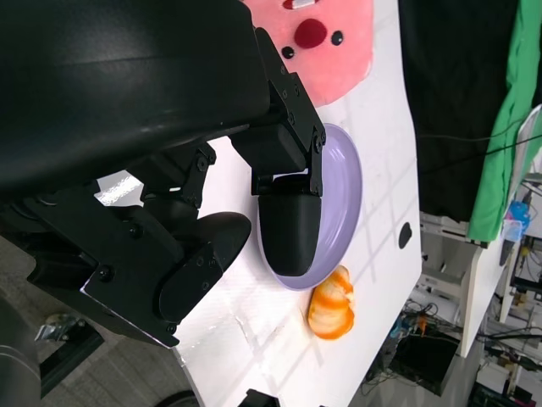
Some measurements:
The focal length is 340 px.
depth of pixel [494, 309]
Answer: 2.529 meters
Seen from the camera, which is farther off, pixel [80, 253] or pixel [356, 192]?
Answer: Pixel [356, 192]
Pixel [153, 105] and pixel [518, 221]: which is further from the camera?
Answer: Pixel [518, 221]
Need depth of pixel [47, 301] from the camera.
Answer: 0.854 meters
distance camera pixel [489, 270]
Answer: 1.223 meters
